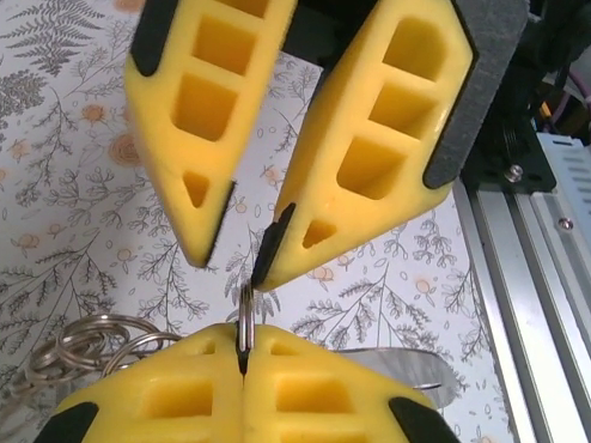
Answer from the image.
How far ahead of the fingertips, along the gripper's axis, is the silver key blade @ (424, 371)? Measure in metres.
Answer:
~0.130 metres.
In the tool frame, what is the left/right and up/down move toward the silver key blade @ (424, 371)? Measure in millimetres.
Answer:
111 millimetres right / 153 millimetres down.
